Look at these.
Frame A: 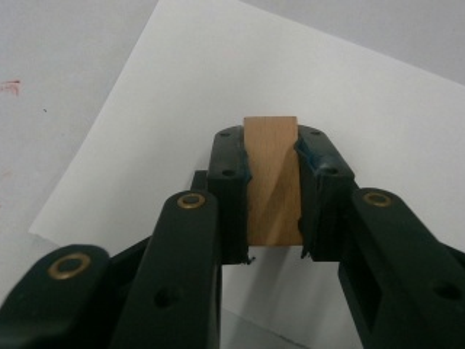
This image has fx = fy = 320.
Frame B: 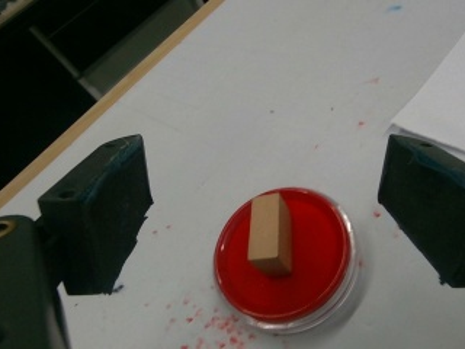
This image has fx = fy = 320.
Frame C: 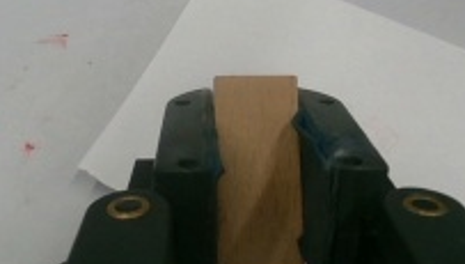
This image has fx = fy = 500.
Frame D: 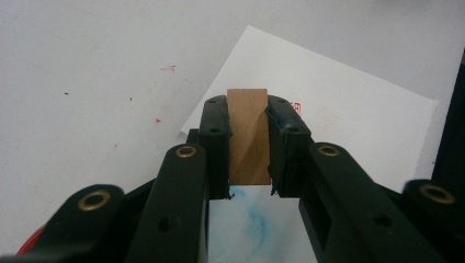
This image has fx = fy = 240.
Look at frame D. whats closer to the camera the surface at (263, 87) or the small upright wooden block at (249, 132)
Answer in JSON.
{"estimate": "small upright wooden block at (249, 132)"}
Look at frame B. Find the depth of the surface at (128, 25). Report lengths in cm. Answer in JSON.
{"estimate_cm": 170.1}
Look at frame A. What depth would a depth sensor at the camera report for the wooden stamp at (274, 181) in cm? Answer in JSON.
{"estimate_cm": 9.5}
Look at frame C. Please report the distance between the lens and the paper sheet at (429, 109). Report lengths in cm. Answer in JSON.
{"estimate_cm": 17.6}
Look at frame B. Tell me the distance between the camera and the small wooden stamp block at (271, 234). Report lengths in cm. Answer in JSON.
{"estimate_cm": 14.7}
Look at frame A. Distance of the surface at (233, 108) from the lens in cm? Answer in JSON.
{"estimate_cm": 11.2}
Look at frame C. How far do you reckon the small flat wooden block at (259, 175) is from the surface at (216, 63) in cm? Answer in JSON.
{"estimate_cm": 9.3}
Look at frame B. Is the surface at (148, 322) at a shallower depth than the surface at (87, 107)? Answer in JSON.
{"estimate": true}
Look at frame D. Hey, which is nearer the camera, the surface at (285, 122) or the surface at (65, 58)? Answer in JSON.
{"estimate": "surface at (285, 122)"}
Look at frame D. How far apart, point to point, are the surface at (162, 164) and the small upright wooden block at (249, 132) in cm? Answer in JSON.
{"estimate_cm": 4.0}
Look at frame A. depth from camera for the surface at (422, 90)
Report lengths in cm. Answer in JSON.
{"estimate_cm": 10.8}
